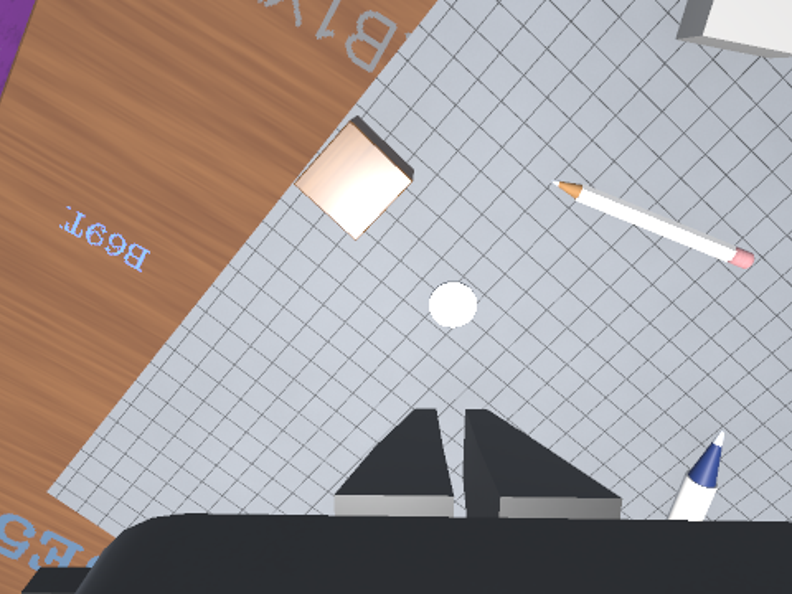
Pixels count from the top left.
[request] On which side, left or right, of the fingers is the marker at (x=698, y=485)? Answer in JSON.
[reply] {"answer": "right"}
[request] hmm, the block at (x=355, y=177)... left of my hand or right? Answer in JSON.
[reply] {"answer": "left"}
[request] What's the planar correction from the current tool axis to the pencil at (x=657, y=223)? Report lengths in cm. Answer in JSON. Count right and up as positive.
[reply] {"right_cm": 9.1, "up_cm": 2.3}
[request] In this wrist-cam shot, is the spot at pixel (x=769, y=490) right of the fingers? Answer in JSON.
[reply] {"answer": true}
[request] How much should the claw move across and up or down to aim at the spot at pixel (x=403, y=207)? Report lengths in cm. Answer in JSON. Count right and up as positive.
[reply] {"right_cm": -1.1, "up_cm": 2.8}
[request] Left of the end effector or right of it, where's the coin at (x=452, y=304)? Answer in JSON.
[reply] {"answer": "right"}
[request] Is the gripper's aim off the spot at pixel (x=375, y=339) by no more than 1.9 centimeters? Answer in JSON.
[reply] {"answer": false}
